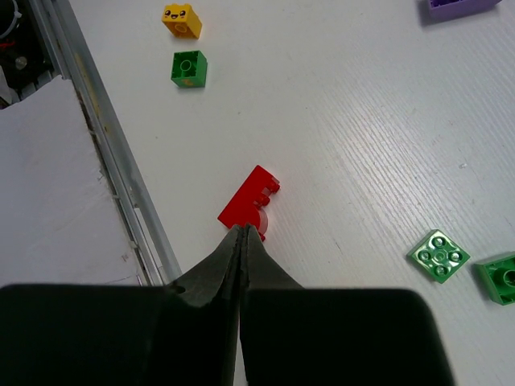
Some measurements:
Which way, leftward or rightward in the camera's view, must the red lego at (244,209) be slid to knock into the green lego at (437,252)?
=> rightward
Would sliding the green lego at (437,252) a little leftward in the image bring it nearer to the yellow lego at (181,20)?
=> yes
